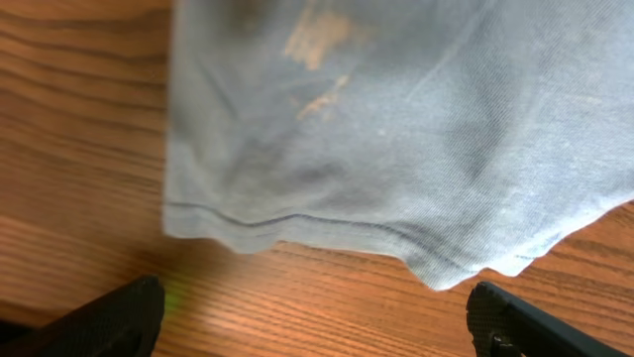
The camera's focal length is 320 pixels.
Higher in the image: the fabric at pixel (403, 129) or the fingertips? the fabric at pixel (403, 129)
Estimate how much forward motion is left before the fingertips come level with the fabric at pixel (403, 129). 4.5 centimeters
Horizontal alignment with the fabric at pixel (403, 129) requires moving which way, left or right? right
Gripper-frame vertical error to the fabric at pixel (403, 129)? up by 3.6 centimeters
